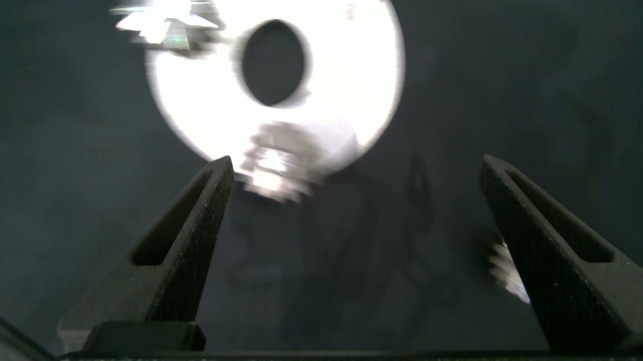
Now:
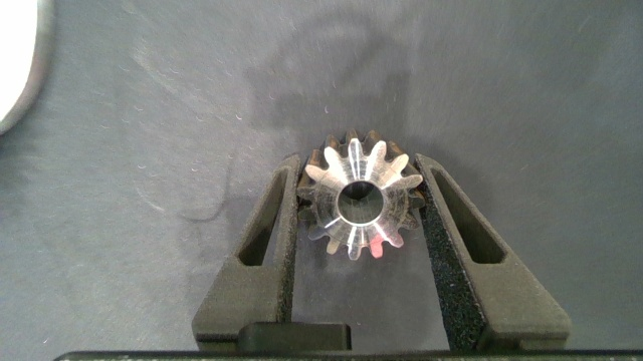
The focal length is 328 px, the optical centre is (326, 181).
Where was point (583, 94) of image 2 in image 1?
out of view
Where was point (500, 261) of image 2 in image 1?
on the gripper
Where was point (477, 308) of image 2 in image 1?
on the gripper
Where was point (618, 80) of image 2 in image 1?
out of view
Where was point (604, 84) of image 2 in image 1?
out of view
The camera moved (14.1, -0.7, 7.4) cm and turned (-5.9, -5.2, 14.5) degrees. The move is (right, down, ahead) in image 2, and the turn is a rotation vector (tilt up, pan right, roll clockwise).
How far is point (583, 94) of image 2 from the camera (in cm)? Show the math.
Same point in image 1: out of view, so can't triangulate
Depth ≈ 11.9 cm
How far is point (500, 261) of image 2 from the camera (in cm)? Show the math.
Same point in image 1: it moves with the camera, so can't triangulate
Depth ≈ 7.7 cm
